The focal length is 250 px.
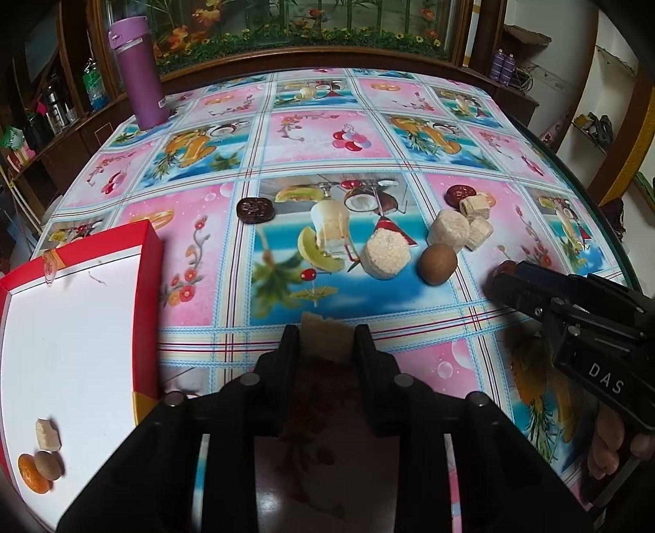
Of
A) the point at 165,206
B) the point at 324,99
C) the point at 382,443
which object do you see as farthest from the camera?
the point at 324,99

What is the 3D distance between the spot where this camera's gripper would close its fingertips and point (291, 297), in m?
0.029

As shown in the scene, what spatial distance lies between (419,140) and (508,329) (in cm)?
22.3

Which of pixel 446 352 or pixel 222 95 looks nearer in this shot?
pixel 446 352

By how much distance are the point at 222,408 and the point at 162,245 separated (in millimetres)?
143

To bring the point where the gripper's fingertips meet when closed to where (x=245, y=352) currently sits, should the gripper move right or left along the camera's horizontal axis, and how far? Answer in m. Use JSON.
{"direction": "left", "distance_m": 0.041}

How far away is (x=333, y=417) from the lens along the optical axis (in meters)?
0.106

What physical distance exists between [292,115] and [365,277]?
9.60 inches

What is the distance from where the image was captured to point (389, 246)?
14.1cm

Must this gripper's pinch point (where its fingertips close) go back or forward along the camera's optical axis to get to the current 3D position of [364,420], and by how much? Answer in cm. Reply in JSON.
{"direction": "back", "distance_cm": 2.6}

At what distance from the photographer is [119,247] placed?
0.140m

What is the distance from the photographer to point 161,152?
0.240 meters

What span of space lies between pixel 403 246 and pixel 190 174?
0.672 ft

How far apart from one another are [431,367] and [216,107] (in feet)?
1.421

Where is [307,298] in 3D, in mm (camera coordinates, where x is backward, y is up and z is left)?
(-141, -16, 10)

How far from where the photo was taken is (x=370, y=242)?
14.2cm

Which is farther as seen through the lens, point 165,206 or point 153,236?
point 165,206

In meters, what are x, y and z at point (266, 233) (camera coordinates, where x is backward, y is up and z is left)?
(-0.166, 0.025, 0.039)

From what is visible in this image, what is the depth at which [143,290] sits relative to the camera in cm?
11.5

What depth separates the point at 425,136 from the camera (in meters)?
0.254

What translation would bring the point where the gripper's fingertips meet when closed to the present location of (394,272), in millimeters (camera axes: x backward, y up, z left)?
(-8, 34, -39)

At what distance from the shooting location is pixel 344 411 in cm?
10.7

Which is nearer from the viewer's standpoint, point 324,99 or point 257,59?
point 324,99

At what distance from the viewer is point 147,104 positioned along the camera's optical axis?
0.865ft

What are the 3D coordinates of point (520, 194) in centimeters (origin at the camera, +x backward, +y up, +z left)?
(-20.8, 8.4, -21.8)

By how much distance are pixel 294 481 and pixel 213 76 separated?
4.193 ft

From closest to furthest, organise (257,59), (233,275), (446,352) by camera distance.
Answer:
(446,352), (233,275), (257,59)
